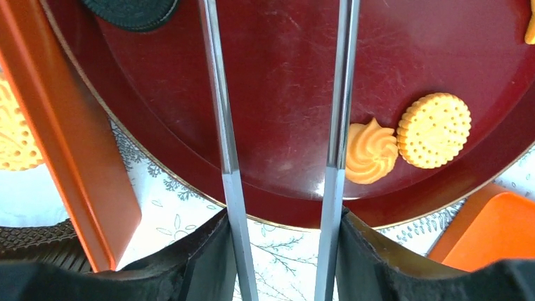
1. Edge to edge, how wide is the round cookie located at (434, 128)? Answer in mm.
48 mm.
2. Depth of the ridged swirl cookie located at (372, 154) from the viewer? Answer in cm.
18.3 cm.
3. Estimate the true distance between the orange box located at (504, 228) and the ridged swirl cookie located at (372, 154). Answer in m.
0.155 m.
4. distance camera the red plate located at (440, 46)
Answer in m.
0.182 m.
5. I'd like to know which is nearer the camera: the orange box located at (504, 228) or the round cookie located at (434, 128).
The round cookie.
